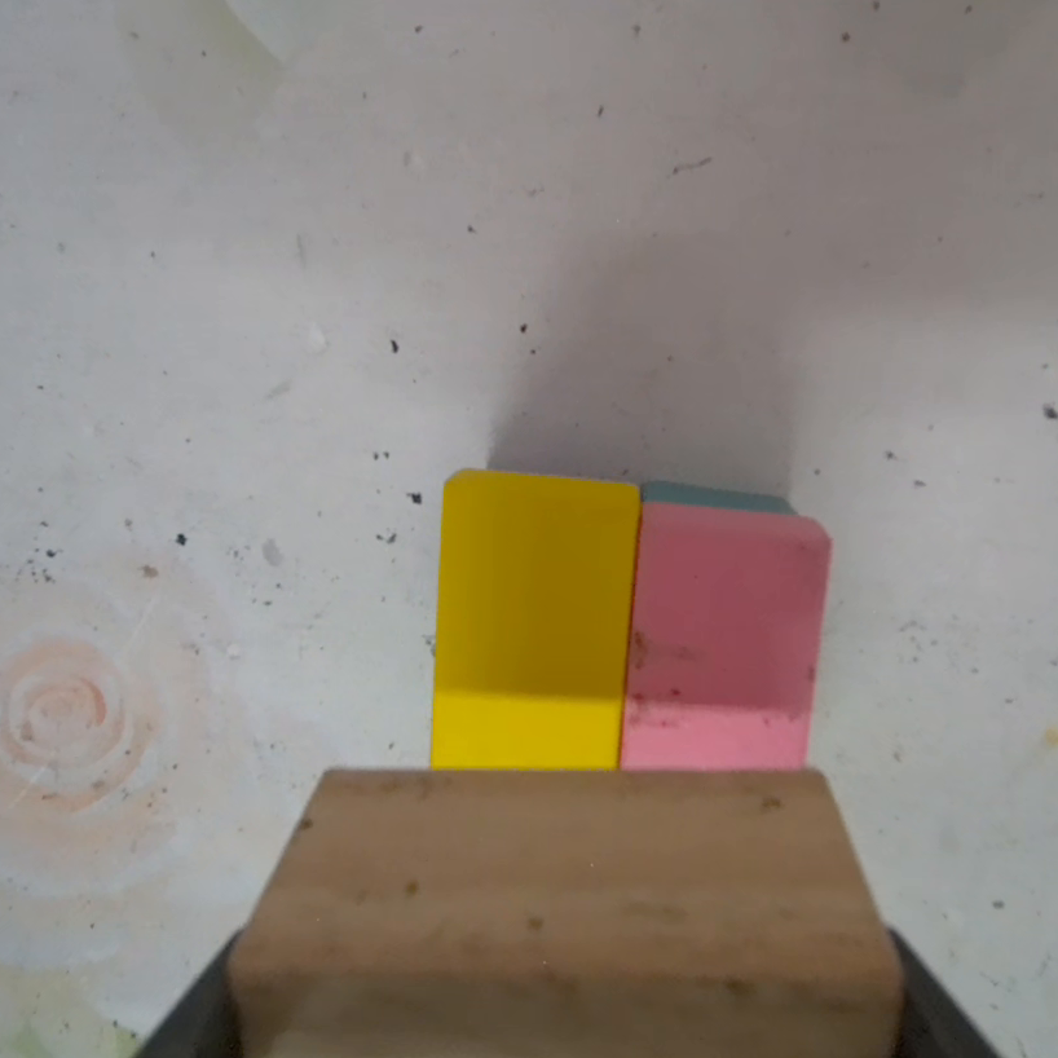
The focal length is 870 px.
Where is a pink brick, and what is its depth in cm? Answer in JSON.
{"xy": [722, 626], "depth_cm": 13.0}
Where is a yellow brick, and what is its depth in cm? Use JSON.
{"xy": [530, 600], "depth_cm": 13.3}
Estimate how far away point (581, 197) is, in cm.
16.6
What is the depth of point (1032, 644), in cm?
17.3
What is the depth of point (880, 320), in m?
0.17
